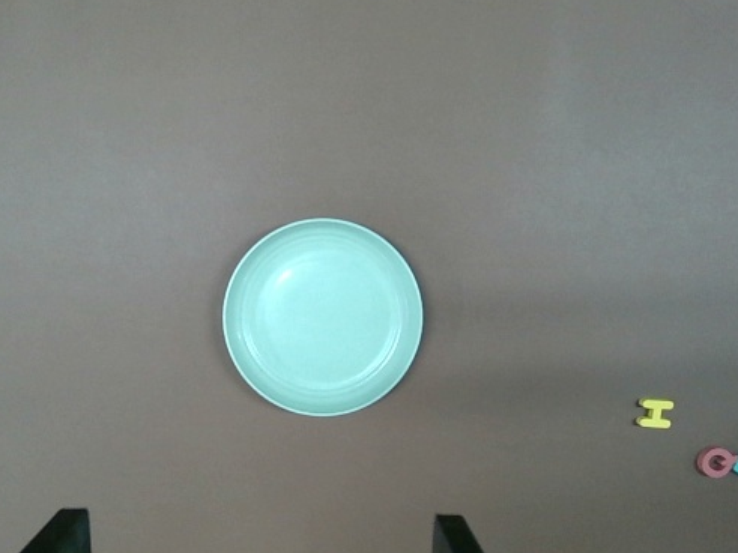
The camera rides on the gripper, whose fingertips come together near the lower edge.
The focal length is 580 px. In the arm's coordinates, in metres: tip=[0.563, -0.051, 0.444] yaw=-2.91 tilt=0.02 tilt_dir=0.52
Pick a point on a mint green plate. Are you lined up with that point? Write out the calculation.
Mint green plate: pixel (322, 301)
Going straight down, the gripper lands at: (300, 342)
Error right in the picture ≈ 0.024 m
Error up in the picture ≈ 0.043 m
Picture right, in the arm's axes = (cos(yaw), sin(yaw)) = (cos(-2.91), sin(-2.91)) = (-0.973, -0.230)
Picture up, in the arm's axes = (-sin(yaw), cos(yaw)) = (0.230, -0.973)
Move = error right × picture right + error up × picture up = 0.024 × (-0.973, -0.230) + 0.043 × (0.230, -0.973) = (-0.013, -0.047) m
Target = tip + move = (0.563, -0.051) + (-0.013, -0.047) = (0.550, -0.098) m
Length of the move = √((-0.013)² + (-0.047)²) = 0.049 m
Lined up (within 0.02 m)? 0.049 ≥ 0.02, so no
